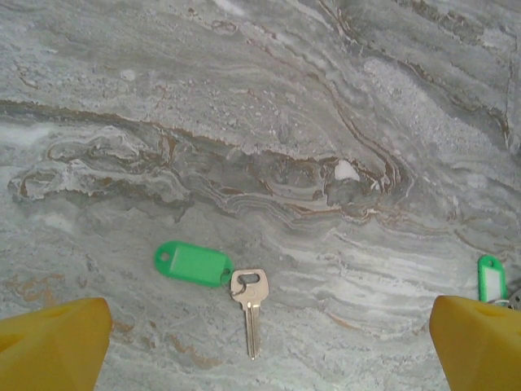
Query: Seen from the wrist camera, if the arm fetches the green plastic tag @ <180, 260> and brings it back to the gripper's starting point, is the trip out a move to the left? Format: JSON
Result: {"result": "yes"}
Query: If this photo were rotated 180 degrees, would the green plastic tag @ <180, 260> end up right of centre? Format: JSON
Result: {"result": "yes"}
